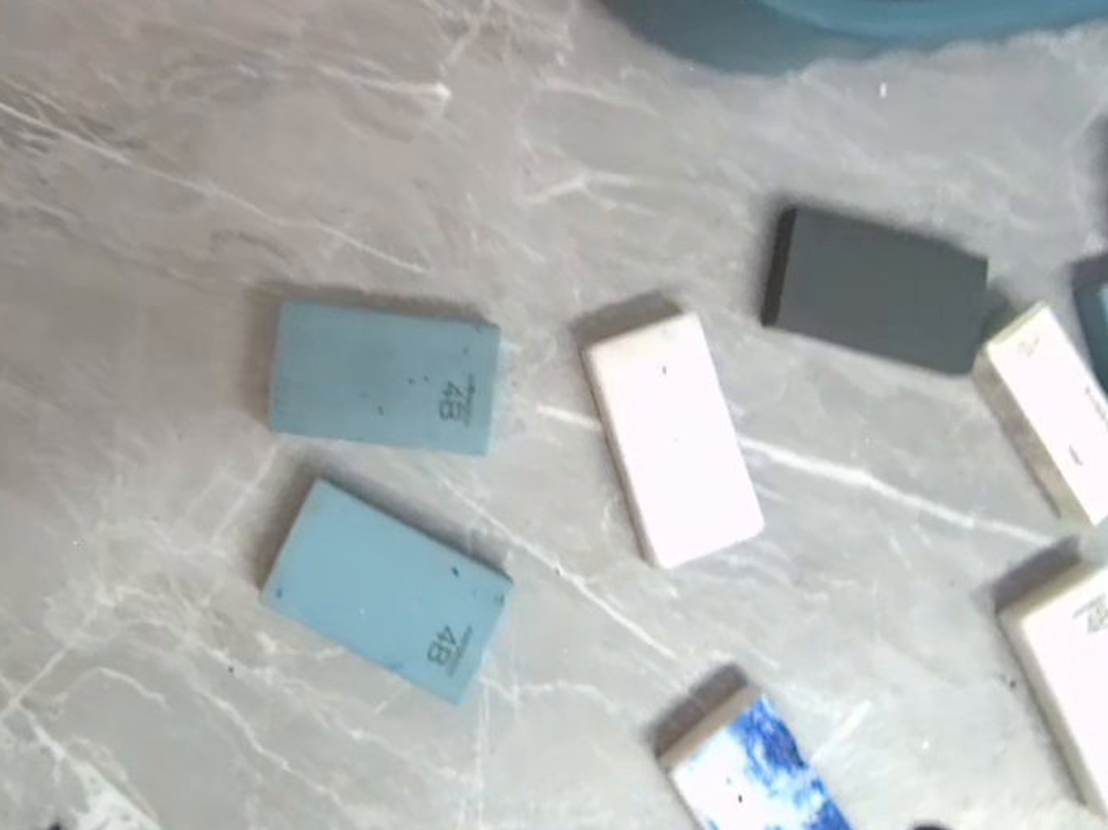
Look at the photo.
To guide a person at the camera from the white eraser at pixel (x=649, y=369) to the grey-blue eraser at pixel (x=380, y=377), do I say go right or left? left
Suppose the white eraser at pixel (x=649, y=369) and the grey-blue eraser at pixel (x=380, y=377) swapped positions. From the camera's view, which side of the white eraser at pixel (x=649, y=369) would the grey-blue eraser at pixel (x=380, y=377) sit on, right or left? right
